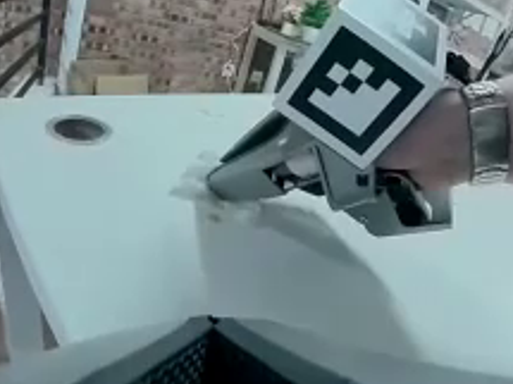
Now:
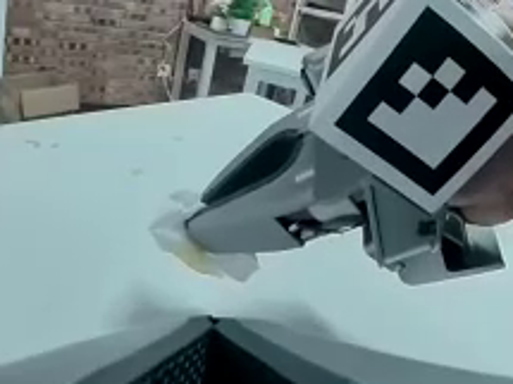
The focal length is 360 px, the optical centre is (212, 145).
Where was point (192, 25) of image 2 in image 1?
[261, 28]
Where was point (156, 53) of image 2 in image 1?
[223, 53]
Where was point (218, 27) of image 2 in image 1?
[289, 33]
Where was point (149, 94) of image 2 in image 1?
[211, 90]
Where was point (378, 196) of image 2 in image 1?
moved
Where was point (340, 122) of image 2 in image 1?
moved
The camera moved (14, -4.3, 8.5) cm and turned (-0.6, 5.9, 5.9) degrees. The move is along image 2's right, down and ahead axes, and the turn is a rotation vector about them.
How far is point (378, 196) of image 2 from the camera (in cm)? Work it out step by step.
Same point in image 1: it moved, so can't triangulate
Estimated depth ~ 14.1 cm
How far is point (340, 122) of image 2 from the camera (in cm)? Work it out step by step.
Same point in image 1: it moved, so can't triangulate
Estimated depth ~ 12.5 cm
